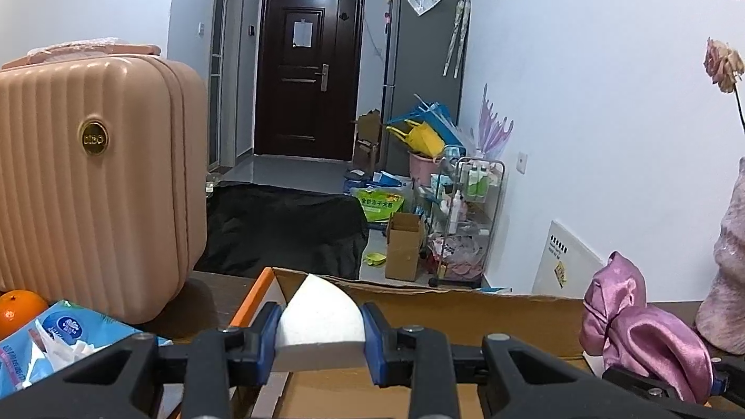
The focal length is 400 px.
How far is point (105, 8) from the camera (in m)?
2.140
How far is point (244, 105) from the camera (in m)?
4.118
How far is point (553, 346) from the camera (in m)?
0.307
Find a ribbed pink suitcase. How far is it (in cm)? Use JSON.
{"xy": [73, 169], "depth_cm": 26.1}
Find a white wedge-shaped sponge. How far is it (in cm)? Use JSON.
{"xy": [322, 328], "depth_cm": 13.0}
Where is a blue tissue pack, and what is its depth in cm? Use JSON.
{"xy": [70, 323], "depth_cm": 25.0}
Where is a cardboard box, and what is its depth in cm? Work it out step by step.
Pixel: (404, 232)
Endpoints: (387, 244), (420, 248)
Apparent span = sqrt((420 - 387)**2 + (248 - 244)**2) = 33 px
Real span ~ 17.1 cm
Distance from the camera = focal length * real span / apparent span = 400 * 17.1 / 33 = 207.3 cm
